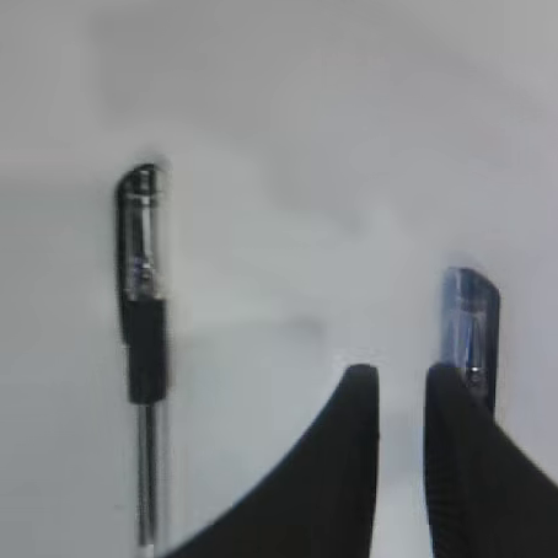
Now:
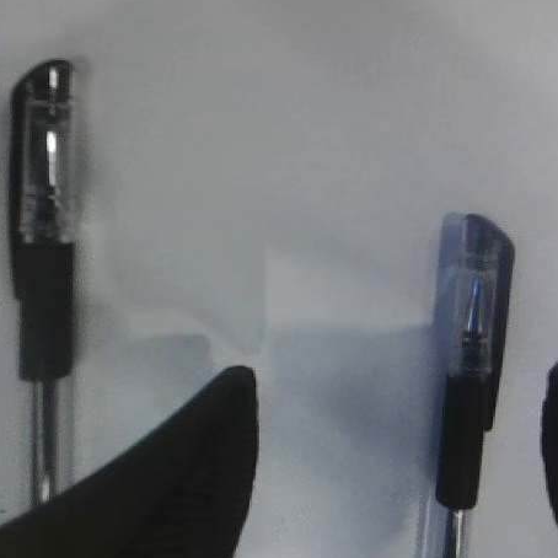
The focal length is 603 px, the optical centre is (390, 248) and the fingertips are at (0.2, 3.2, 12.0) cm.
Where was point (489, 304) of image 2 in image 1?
[481, 339]
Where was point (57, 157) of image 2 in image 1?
[150, 235]
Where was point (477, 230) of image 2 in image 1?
[468, 280]
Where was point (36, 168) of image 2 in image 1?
[135, 245]
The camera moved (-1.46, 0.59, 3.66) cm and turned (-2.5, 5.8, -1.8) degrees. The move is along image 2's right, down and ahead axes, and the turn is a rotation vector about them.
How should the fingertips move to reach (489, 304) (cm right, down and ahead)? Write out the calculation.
In image 1: (481, 339)
Lens distortion: small
With the camera's turn undone = (481, 339) rotated by (2.5, -5.8, 1.8) degrees = (417, 313)
Disparity in x = 417 - 489 = -72 px
Pixels from centre = 417 - 390 = 27 px
Depth = (focal length * move right - pixels from centre * move ahead) / disparity = (603 * (-1.46) - 27 * 3.66) / (-72) = (-880.38 - 98.82) / (-72) = -979.2 / (-72) = 13.6 cm
Right of the camera = (x - centre x) * depth / focal length = (489 - 390) * 13.6 / 603 = 2.2 cm
Down from the camera = (y - centre y) * depth / focal length = (304 - 248) * 13.6 / 603 = 1.3 cm
From the fingertips = (right, down, depth) - fingertips = (2.2, 1.3, 13.6) - (0.2, 3.2, 12.0) = (2.0, -1.9, 1.6) cm
Between the fingers? no
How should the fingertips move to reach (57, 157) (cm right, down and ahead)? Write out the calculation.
In image 1: (150, 235)
Lens distortion: small
With the camera's turn undone = (150, 235) rotated by (2.5, -5.8, 1.8) degrees = (76, 198)
Disparity in y = 198 - 157 = 41 px
Pixels from centre = 198 - 248 = -50 px
Depth = (focal length * move down - pixels from centre * move ahead) / disparity = (603 * 0.59 - (-50) * 3.66) / 41 = (355.77 - (-183)) / 41 = 538.77 / 41 = 13.1 cm
Right of the camera = (x - centre x) * depth / focal length = (57 - 390) * 13.1 / 603 = -7.2 cm
Down from the camera = (y - centre y) * depth / focal length = (157 - 248) * 13.1 / 603 = -2.0 cm
From the fingertips = (right, down, depth) - fingertips = (-7.2, -2.0, 13.1) - (0.2, 3.2, 12.0) = (-7.4, -5.2, 1.1) cm
Between the fingers? no
